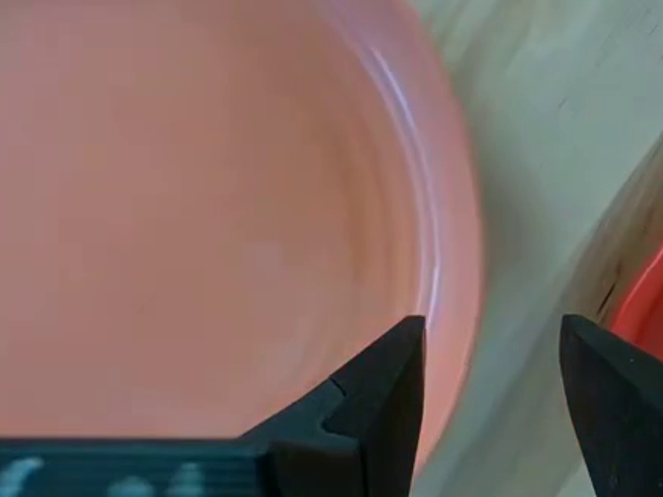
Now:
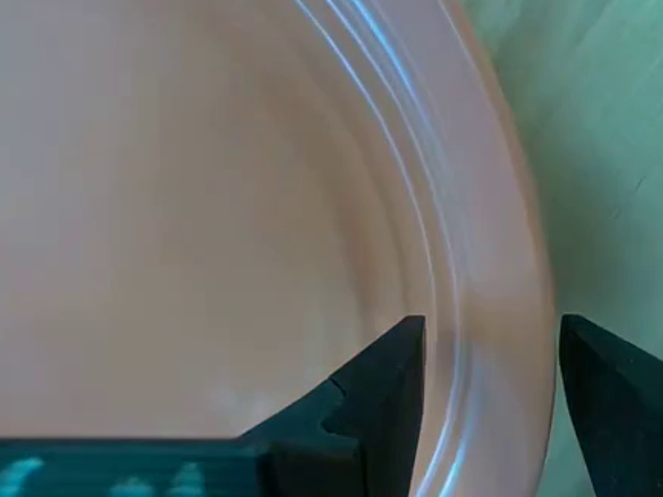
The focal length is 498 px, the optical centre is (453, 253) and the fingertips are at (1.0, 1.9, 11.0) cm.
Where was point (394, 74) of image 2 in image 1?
[388, 84]
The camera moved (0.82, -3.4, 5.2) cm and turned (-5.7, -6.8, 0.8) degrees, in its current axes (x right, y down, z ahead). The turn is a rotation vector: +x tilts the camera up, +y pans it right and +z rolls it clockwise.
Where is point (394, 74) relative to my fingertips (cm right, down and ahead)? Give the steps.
In image 1: (388, 84)
Lens distortion: small
Without the rotation = (388, 84) rotated by (5.7, 6.8, -0.8) degrees = (443, 29)
Disparity in x = 443 - 394 = 49 px
Pixels from centre = 443 - 453 = -10 px
Depth = (focal length * move right - pixels from centre * move ahead) / disparity = (498 * 0.82 - (-10) * 5.2) / 49 = (408.36 - (-52)) / 49 = 460.36 / 49 = 9.4 cm
Right of the camera = (x - centre x) * depth / focal length = (394 - 453) * 9.4 / 498 = -1.1 cm
Down from the camera = (y - centre y) * depth / focal length = (74 - 253) * 9.4 / 498 = -3.4 cm
From the fingertips = (right, down, depth) - fingertips = (-1.1, -3.4, 9.4) - (1.0, 1.9, 11.0) = (-2.1, -5.3, -1.6) cm
Between the fingers? no
